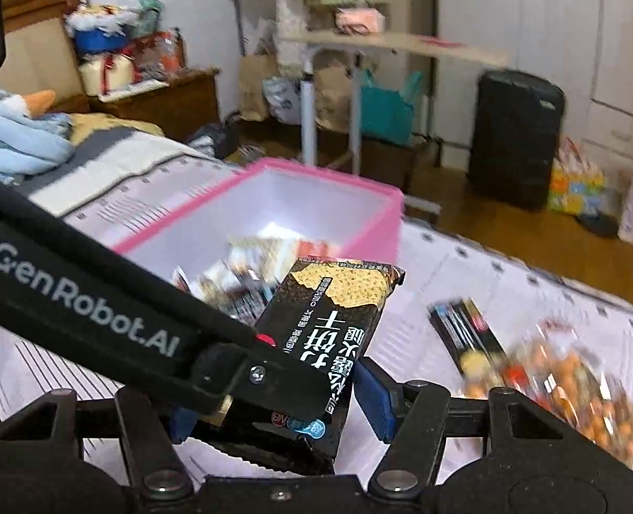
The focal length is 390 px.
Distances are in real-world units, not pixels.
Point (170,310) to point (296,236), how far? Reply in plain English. 50.5 cm
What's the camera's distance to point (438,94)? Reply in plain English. 157.3 cm.
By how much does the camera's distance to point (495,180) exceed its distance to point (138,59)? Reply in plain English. Just about 25.8 cm.
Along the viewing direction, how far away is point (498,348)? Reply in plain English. The camera is 36.8 cm from point (498,348).
